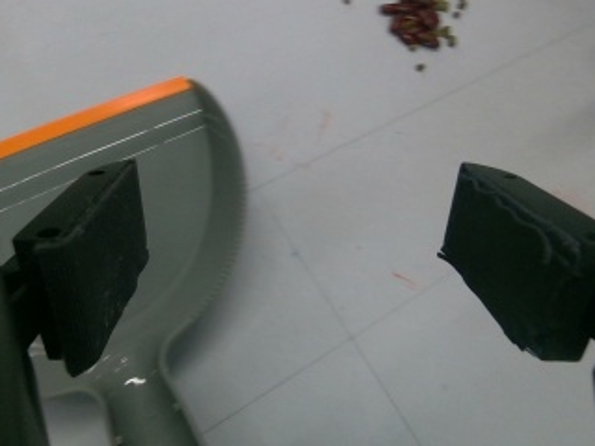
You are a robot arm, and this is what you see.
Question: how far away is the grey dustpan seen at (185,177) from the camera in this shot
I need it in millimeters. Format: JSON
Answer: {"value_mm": 218}

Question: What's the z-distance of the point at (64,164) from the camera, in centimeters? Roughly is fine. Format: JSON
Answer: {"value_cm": 21}

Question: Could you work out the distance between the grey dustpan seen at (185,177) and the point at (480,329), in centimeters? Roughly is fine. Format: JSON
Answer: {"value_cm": 17}

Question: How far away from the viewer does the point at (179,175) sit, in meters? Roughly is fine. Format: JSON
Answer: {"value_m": 0.22}

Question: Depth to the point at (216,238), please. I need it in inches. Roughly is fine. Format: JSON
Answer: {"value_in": 8}

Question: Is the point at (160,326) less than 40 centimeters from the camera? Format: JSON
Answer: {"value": true}

